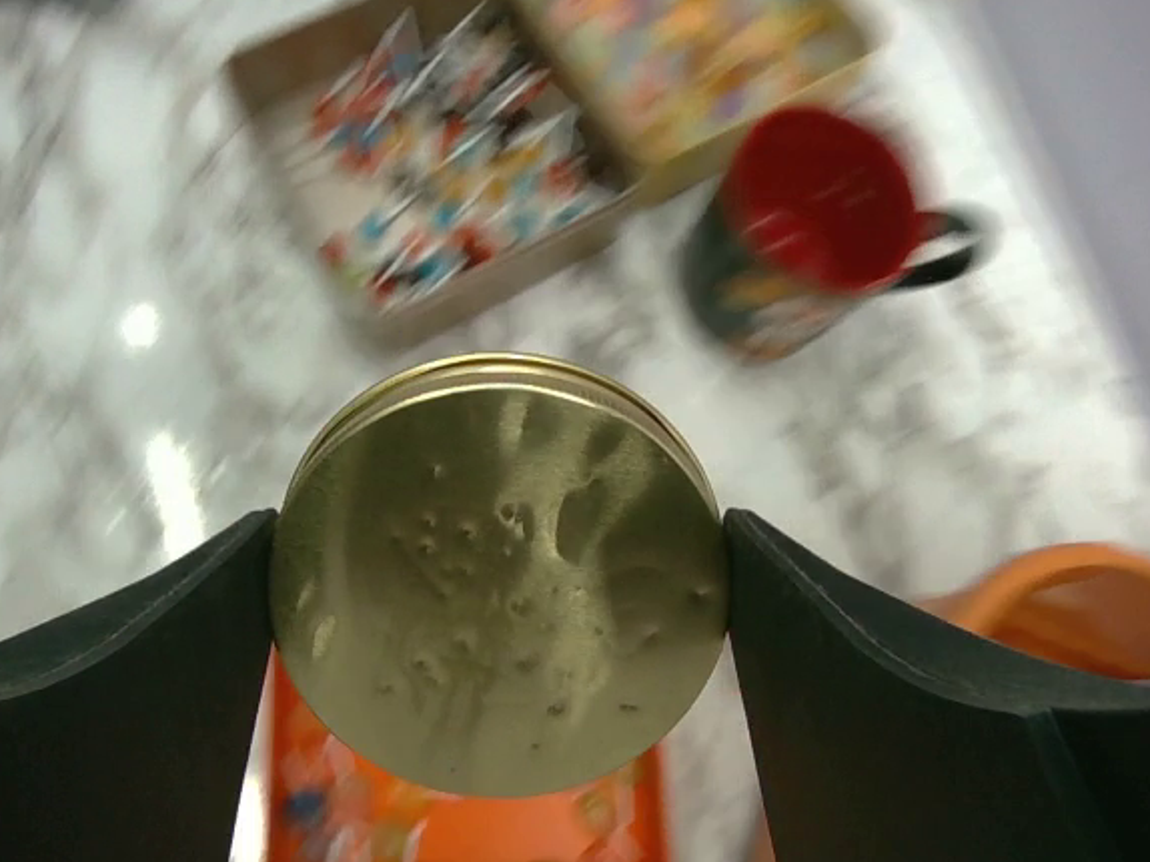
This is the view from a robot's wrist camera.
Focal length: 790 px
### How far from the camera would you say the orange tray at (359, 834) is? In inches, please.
About 15.5 in.

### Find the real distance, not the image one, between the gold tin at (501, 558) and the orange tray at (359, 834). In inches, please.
About 13.0 in.

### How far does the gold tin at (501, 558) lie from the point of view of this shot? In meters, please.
About 0.131 m.

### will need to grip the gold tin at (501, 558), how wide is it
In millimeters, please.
About 76 mm.

